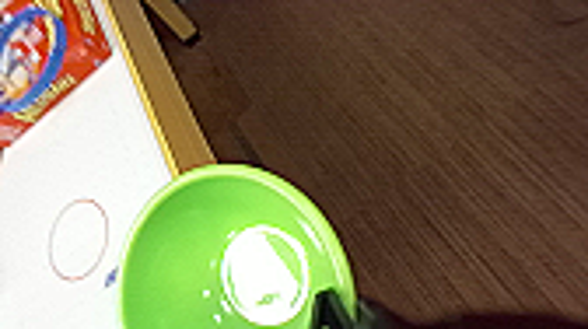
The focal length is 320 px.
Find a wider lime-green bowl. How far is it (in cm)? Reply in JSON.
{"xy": [211, 253], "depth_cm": 20.7}
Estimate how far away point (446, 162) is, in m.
1.035
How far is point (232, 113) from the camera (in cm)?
135.9
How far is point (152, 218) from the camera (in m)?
0.182
